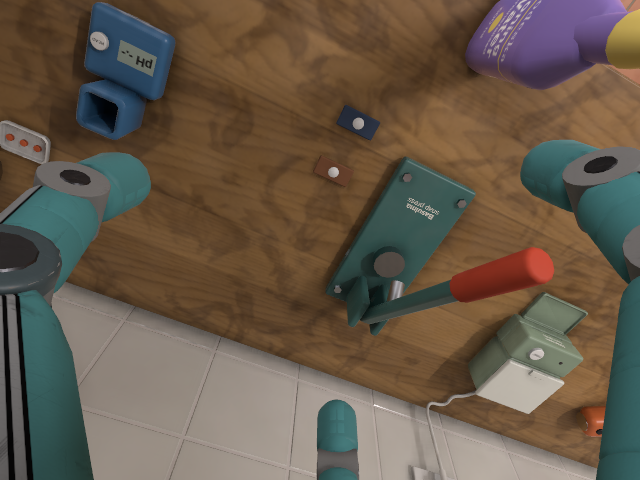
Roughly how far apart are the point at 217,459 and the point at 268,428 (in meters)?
0.089

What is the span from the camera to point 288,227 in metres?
0.543

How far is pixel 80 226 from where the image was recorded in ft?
0.339

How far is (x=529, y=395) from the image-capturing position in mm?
612

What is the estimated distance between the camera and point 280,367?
0.659 m

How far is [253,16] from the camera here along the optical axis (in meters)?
0.414

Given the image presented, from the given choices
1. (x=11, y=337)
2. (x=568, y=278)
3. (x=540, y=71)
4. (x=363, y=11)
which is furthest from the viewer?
(x=568, y=278)

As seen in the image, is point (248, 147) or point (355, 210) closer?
point (248, 147)

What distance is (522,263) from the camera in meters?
0.268

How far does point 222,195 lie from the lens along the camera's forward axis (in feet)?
1.709

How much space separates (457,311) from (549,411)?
331mm

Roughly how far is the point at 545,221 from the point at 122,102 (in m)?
0.563

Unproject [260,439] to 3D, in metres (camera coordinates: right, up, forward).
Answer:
(-0.086, -0.288, 0.537)

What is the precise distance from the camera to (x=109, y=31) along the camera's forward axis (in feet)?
1.314

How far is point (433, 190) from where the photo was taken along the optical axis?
1.606 feet

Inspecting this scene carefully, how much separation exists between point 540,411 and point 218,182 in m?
0.737

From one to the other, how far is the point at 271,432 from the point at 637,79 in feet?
5.072

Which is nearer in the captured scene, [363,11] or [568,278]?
[363,11]

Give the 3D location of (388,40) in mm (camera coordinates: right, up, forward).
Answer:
(78, 227, 422)

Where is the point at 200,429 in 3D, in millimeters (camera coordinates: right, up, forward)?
(-164, -261, 511)

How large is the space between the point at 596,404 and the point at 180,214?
2.724ft

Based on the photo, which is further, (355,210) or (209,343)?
(209,343)

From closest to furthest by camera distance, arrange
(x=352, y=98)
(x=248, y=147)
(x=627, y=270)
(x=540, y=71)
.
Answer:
1. (x=627, y=270)
2. (x=540, y=71)
3. (x=352, y=98)
4. (x=248, y=147)
